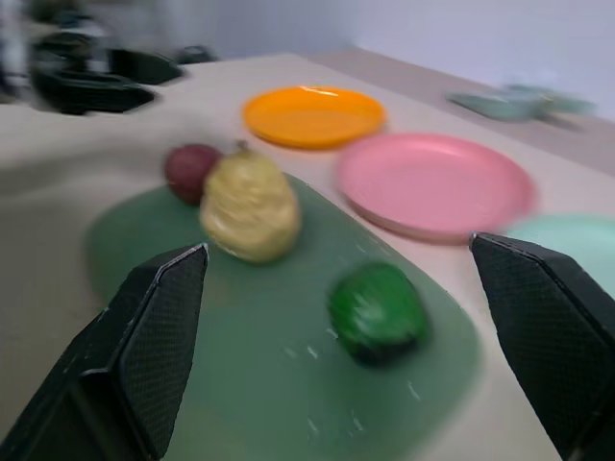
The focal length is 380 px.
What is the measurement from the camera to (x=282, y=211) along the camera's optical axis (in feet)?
0.881

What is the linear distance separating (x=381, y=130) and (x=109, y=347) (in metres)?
0.506

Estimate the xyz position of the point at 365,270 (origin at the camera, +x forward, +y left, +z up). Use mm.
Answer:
(219, -37, -23)

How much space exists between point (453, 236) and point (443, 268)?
35 millimetres

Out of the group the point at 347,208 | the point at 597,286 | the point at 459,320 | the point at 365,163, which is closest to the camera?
the point at 597,286

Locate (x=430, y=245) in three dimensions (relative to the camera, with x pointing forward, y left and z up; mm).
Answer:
(320, -109, -13)

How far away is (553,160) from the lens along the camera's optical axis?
0.447 m

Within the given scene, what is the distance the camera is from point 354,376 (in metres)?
0.220

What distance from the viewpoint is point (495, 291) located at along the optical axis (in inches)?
3.49

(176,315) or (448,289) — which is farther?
(448,289)

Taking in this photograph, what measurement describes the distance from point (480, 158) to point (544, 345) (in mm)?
379

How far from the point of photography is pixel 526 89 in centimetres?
60.1

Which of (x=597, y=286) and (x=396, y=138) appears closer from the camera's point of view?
(x=597, y=286)

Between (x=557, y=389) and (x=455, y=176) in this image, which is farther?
(x=455, y=176)

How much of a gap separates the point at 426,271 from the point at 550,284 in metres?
0.231

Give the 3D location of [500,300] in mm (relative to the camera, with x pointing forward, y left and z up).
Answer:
(86, -46, -16)

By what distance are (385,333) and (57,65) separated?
29.7 centimetres

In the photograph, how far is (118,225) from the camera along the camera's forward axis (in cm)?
33.2

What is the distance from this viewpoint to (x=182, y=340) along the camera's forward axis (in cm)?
8.0

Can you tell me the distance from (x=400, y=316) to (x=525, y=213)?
0.679 feet

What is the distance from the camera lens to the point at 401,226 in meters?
0.324

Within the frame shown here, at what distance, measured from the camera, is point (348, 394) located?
0.211 m

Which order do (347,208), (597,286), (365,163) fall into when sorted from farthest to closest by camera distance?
(365,163) > (347,208) > (597,286)
